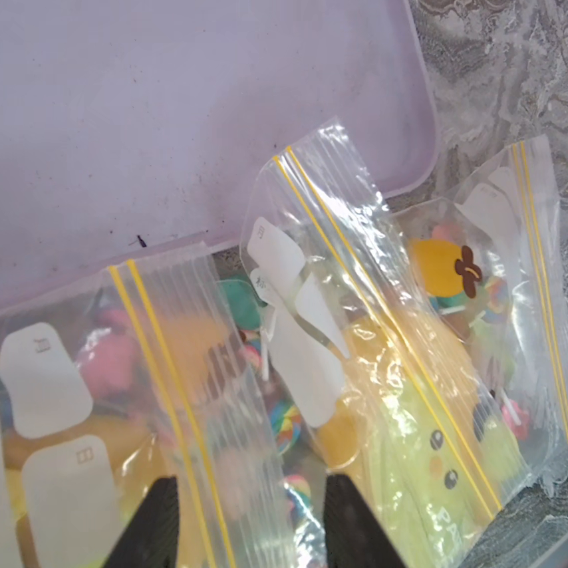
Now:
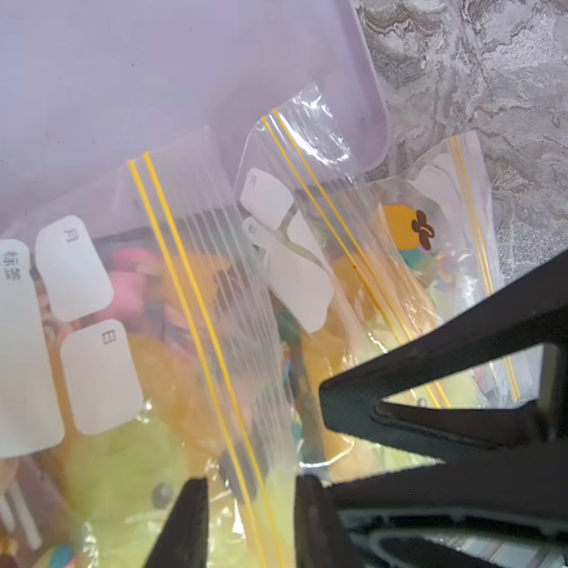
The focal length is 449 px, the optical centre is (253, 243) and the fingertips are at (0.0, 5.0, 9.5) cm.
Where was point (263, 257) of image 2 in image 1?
[271, 315]
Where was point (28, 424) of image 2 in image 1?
out of view
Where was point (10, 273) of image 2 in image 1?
out of view
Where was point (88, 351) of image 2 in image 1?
[58, 476]
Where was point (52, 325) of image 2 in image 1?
[15, 443]
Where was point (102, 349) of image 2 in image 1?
[75, 472]
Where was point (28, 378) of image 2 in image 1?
out of view
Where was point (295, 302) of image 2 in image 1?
[298, 392]
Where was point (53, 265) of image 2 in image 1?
[20, 376]
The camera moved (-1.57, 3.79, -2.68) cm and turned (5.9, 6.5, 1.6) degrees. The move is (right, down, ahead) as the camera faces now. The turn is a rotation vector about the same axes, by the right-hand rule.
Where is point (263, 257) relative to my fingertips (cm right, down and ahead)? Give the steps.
Match in image 1: (271, 315)
Lens distortion: small
Corrected for the turn = (271, 315) rotated by (-5.9, -6.5, -1.6) degrees = (223, 364)
Shift in y = 364 − 257 = 107 px
Pixels from centre = 364 − 243 = 121 px
Depth = (focal length × move down − pixels from centre × move ahead) ÷ shift = (449 × 3.79 − 121 × (-2.68)) ÷ 107 = (1701.71 − (-324.28)) ÷ 107 = 2025.99 ÷ 107 = 18.9 cm
Right of the camera = (x − centre x) × depth ÷ focal length = (263 − 253) × 18.9 ÷ 449 = 0.4 cm
Down from the camera = (y − centre y) × depth ÷ focal length = (257 − 243) × 18.9 ÷ 449 = 0.6 cm
From the fingertips = (right, down, depth) − fingertips = (0.4, 0.6, 18.9) − (0.0, 5.0, 9.5) = (0.4, -4.4, 9.4) cm
Would the fingertips close on that exact spot? no
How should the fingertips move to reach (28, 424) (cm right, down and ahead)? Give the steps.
Match in image 1: out of view, so can't triangulate
Depth by eye ≈ 11.2 cm
Right of the camera ≈ -5.6 cm
Down from the camera ≈ 4.2 cm
From the fingertips = (right, down, depth) − fingertips = (-5.6, 4.2, 11.2) − (0.0, 5.0, 9.5) = (-5.6, -0.8, 1.7) cm
Would the fingertips close on that exact spot? no
